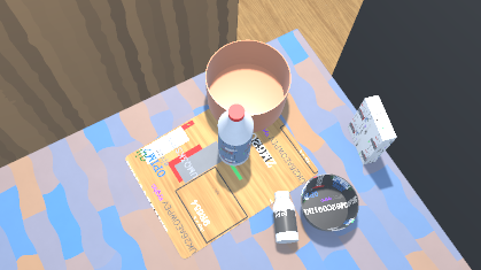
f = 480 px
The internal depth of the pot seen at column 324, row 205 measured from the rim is 48mm.
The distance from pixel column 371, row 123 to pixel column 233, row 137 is 276mm.
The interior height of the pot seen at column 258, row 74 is 98mm.
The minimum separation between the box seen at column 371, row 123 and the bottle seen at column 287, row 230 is 179mm.
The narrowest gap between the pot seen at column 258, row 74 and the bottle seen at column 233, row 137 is 9mm.
